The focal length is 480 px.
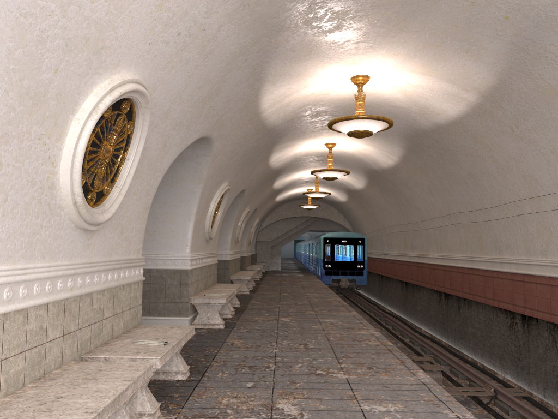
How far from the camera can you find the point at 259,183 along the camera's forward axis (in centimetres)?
1406

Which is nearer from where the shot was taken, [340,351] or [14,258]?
[14,258]

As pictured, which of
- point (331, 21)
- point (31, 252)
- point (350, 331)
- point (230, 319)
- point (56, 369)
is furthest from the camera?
point (230, 319)

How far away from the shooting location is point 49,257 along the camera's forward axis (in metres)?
3.20

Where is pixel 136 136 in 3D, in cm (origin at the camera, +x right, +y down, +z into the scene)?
(-122, -63, 415)

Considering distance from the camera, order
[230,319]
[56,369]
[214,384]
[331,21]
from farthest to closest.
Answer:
[230,319] > [331,21] > [214,384] > [56,369]

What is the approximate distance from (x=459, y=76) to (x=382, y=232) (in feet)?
41.8

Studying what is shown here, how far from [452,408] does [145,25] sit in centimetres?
393

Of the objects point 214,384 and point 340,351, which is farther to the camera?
point 340,351

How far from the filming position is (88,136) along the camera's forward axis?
3.21 m

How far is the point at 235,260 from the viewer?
1554 centimetres

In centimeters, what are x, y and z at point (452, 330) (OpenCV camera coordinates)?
(422, 294, 1179)

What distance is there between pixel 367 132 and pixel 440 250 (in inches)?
244

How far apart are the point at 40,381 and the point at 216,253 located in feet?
26.4

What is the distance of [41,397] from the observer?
2677mm

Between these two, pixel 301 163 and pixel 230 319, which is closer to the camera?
pixel 230 319

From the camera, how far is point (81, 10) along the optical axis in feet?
8.84

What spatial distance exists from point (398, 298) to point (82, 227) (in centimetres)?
1522

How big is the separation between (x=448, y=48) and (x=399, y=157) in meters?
5.65

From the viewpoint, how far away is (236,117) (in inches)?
274

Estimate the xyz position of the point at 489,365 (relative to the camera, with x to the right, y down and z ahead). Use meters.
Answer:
(4.20, 3.11, 9.63)

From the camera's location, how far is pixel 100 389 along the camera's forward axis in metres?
2.85

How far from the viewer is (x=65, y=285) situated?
342 cm
